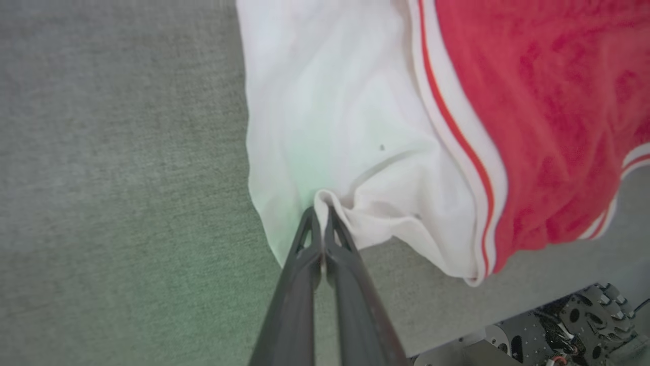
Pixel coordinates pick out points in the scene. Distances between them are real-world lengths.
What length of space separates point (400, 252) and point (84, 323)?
130 millimetres

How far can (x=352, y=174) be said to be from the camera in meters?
0.098

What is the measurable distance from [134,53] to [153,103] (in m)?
0.019

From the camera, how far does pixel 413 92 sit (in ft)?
0.335

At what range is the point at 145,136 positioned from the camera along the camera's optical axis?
0.087m

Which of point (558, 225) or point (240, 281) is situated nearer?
point (240, 281)

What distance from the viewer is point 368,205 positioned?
99mm

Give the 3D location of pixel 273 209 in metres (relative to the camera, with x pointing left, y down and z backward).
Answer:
(0.018, 0.014, -0.094)

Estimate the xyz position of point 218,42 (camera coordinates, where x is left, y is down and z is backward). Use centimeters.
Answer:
(3.8, -4.8, -9.0)

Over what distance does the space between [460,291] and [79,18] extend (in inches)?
7.95

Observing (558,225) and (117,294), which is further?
(558,225)

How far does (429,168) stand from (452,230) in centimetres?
3.0

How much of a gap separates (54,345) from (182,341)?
4.8 centimetres

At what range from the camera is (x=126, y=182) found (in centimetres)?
8.7

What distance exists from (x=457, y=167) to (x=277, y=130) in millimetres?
79

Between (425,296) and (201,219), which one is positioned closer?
(201,219)

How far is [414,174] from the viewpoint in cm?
10.2

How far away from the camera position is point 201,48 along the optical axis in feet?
0.294

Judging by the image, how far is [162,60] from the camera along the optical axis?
88 millimetres

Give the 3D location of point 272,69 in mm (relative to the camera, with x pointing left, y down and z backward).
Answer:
(17, -37, -88)

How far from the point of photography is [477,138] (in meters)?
0.107
